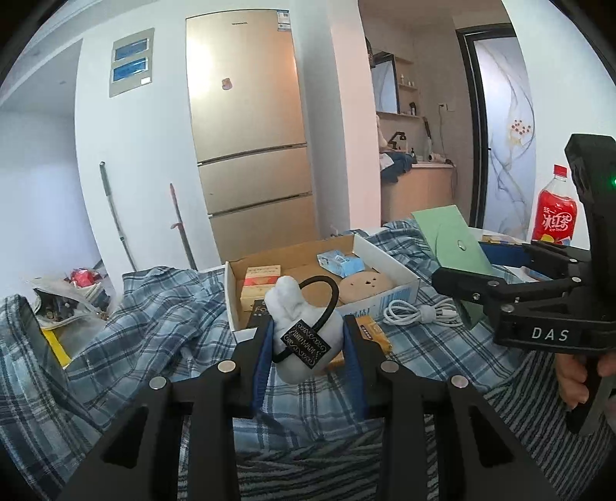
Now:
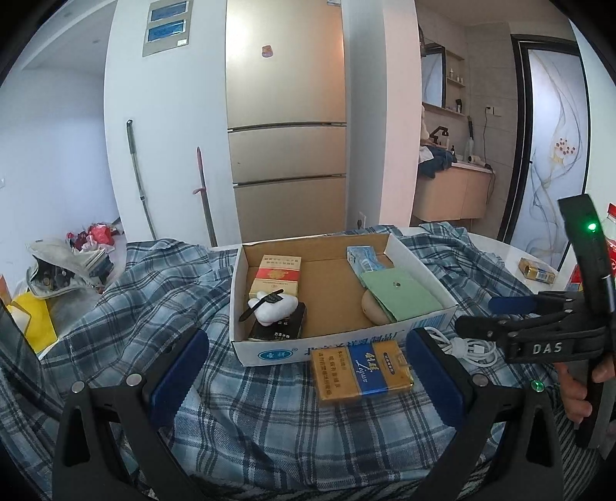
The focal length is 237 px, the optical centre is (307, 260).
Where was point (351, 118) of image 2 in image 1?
[311, 137]
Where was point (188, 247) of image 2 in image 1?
[179, 272]
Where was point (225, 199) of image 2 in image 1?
[201, 231]
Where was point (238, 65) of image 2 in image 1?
[202, 100]
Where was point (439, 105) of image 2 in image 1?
[394, 111]
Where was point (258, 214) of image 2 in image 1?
[235, 240]
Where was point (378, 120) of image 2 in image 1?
[337, 136]
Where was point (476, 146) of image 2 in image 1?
[434, 144]
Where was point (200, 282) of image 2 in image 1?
[195, 299]
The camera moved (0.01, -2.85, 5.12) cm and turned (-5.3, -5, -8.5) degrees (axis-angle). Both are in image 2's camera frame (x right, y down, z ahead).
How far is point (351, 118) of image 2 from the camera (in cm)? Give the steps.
Same point in image 1: (311, 137)
Lens distortion: too large to triangulate
Depth: about 137.3 cm
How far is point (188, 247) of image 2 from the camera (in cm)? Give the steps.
Same point in image 1: (179, 272)
Lens distortion: too large to triangulate
Depth: about 38.6 cm
